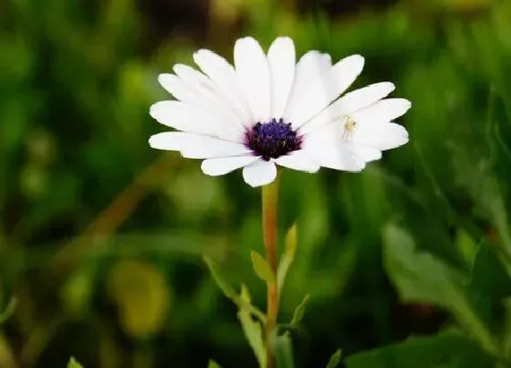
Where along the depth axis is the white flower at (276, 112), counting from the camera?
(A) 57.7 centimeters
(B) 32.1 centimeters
B
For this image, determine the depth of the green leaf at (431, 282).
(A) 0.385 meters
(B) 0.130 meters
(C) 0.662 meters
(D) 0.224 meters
A
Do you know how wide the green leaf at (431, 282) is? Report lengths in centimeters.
1.5 centimeters.
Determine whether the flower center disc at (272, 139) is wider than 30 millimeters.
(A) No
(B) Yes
A
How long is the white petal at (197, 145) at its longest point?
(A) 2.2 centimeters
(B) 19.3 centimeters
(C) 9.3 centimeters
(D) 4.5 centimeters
A
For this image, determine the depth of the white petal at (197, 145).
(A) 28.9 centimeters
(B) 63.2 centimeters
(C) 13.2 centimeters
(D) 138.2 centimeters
A
